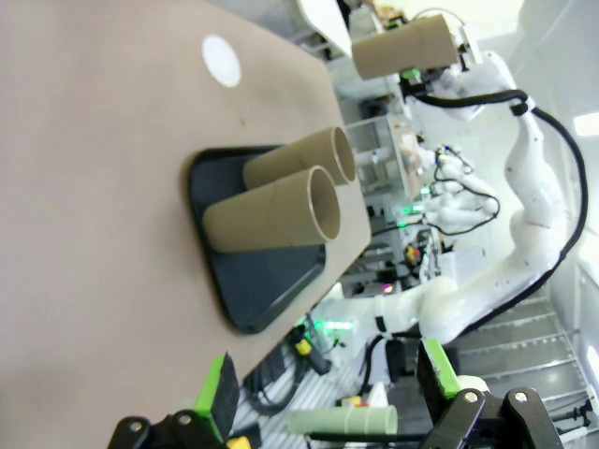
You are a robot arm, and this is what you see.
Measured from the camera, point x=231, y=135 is 50.8 cm away.
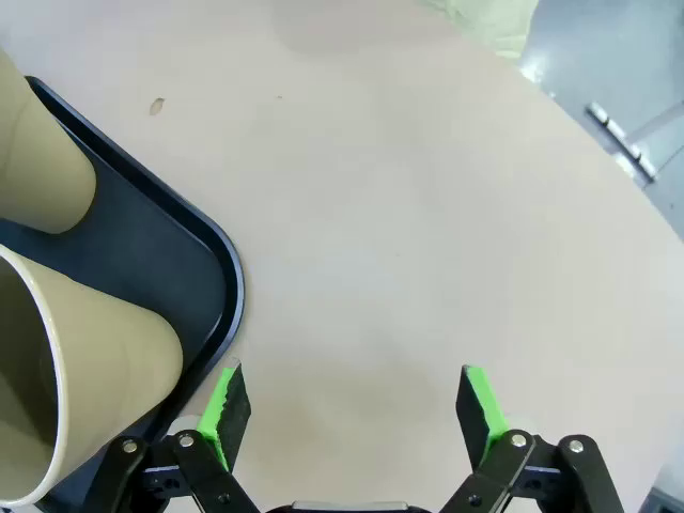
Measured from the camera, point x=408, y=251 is 26.6 cm away.
